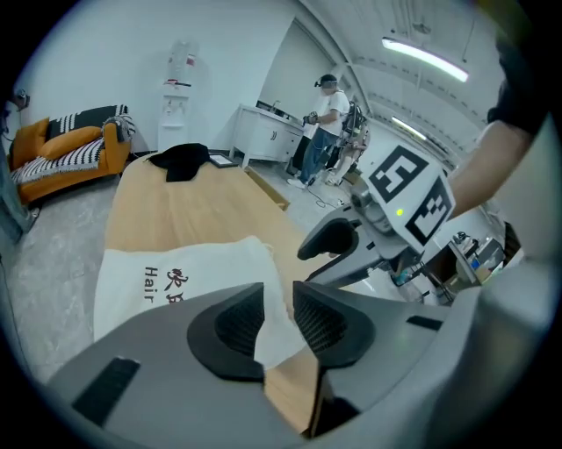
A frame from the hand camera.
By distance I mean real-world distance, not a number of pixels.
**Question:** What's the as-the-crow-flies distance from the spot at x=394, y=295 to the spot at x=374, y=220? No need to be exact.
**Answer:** roughly 68 inches

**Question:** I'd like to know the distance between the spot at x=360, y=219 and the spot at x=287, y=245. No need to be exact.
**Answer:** Around 9 inches.

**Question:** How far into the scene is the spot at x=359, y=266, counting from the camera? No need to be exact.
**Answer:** Its depth is about 5 inches.

